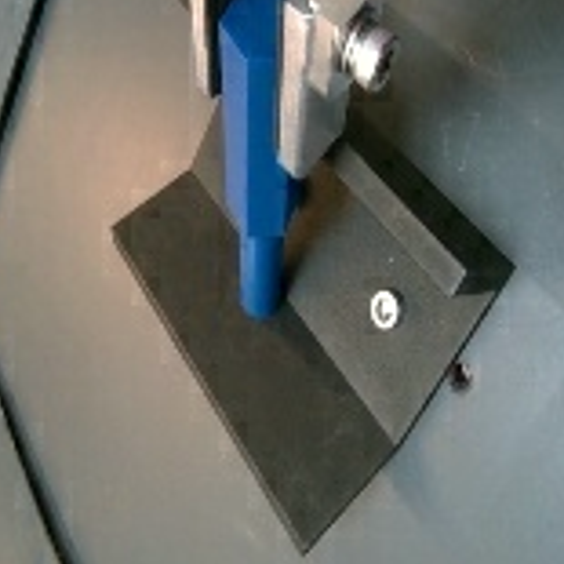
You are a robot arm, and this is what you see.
Need depth of the spot at pixel (453, 405) from the camera. Report lengths in centimetres. Tell me briefly.
The depth is 19.0 cm.
Distance between the spot at pixel (238, 562) and the spot at pixel (496, 96) please
Report lengths in centimetres. Tell me briefly.
It comes to 16.8 cm.
From the camera, how far is the spot at pixel (220, 132) (centimetres)? Tell me briefly.
Its depth is about 23.3 cm.
What distance is the spot at pixel (172, 387) from the camera at (centimetres)? Tell me briefly.
The camera is 26.1 cm from the spot at pixel (172, 387).
how much farther is the spot at pixel (238, 562) compared to the spot at pixel (391, 431)
Report lengths in centimetres. Tell me briefly.
4.7 cm.
Estimate the distance between the camera and the spot at pixel (496, 96). Report lengths in centimetres. Tell me briefly.
Approximately 17.9 cm.
Distance between the spot at pixel (453, 405) and the spot at pixel (391, 431) please
Report lengths in centimetres. Tell me briefly.
Best guess: 2.1 cm.
The spot at pixel (536, 121): less than 8.4 cm from camera? Yes or no?
no
